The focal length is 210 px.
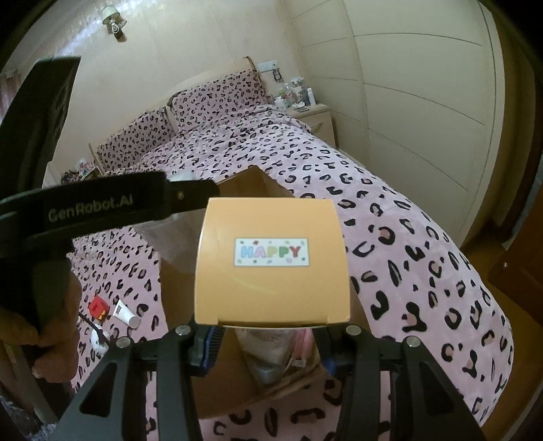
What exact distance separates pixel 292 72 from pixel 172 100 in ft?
3.446

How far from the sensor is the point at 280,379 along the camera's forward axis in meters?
0.217

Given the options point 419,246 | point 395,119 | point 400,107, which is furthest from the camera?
point 395,119

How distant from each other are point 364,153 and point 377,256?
1218 millimetres

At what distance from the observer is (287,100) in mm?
1490

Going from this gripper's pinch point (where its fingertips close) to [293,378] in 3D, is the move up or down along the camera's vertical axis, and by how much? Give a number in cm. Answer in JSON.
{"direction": "down", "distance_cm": 14.3}

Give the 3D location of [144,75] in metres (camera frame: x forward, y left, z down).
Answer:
(1.101, 1.004, -1.297)

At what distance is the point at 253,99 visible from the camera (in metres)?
1.369

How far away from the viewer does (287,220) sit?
0.273 feet

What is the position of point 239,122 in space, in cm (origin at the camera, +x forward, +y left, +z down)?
(113.6, 16.9, -67.7)

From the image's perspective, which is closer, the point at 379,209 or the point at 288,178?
the point at 379,209

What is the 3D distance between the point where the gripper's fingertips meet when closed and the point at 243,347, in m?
0.180

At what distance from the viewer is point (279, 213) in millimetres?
85

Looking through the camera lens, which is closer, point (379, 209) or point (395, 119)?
point (379, 209)

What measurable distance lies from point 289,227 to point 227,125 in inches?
51.65

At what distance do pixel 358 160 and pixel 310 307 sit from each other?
1.563 meters

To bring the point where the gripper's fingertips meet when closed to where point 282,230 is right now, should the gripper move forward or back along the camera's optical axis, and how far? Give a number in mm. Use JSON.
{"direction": "back", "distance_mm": 48}

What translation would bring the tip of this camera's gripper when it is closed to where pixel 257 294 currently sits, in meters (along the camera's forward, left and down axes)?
(-0.058, 0.005, -0.015)

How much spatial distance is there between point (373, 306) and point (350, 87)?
130.9 cm

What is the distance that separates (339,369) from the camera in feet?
0.214

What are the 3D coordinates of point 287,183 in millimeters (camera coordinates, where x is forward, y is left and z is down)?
(517, -51, -128)

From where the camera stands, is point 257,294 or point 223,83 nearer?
point 257,294

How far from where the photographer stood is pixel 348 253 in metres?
0.325

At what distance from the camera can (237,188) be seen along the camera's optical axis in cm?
25.7

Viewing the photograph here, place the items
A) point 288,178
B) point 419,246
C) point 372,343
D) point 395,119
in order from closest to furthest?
point 372,343 < point 419,246 < point 288,178 < point 395,119

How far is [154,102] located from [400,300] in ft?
6.306

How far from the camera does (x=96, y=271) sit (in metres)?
0.527
